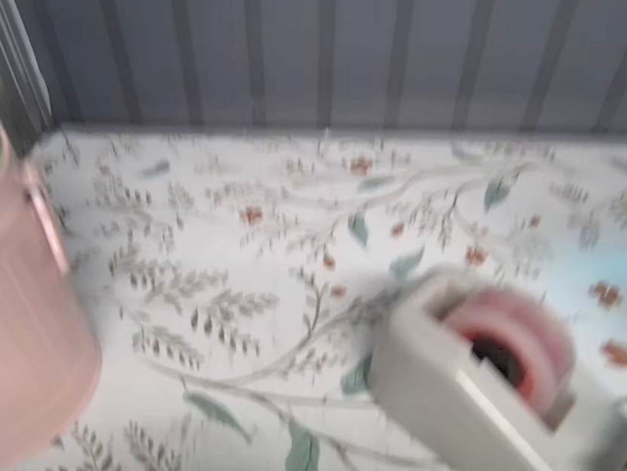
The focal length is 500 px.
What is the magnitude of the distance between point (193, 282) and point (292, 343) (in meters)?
0.072

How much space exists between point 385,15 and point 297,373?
266 millimetres

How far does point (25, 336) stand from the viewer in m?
0.187

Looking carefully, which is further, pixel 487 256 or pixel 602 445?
pixel 487 256

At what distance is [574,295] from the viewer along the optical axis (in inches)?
11.36

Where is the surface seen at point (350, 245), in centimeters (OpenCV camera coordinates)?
(2.2, 0.7, 31.6)

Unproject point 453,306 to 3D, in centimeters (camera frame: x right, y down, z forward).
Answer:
(5.9, 2.9, 21.9)

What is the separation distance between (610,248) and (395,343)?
180mm

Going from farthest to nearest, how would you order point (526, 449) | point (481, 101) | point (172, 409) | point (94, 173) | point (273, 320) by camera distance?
point (481, 101)
point (94, 173)
point (273, 320)
point (172, 409)
point (526, 449)

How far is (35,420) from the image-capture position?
0.207 m

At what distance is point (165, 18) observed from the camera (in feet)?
1.311

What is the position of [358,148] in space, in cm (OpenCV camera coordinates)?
(3.2, -5.8, 39.1)

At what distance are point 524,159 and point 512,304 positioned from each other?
212 mm

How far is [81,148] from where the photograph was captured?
0.393 m

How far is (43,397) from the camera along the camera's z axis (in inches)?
8.10

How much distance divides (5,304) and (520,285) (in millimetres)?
258

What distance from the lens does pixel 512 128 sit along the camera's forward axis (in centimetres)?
44.5

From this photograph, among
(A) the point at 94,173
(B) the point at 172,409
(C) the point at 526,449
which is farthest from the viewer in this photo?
(A) the point at 94,173

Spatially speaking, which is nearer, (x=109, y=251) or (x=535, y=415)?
(x=535, y=415)

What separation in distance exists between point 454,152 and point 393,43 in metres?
0.091

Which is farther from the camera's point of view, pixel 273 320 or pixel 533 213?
pixel 533 213

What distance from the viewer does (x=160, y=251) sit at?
31.1cm

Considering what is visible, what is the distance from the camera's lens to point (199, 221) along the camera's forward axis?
1.089 feet
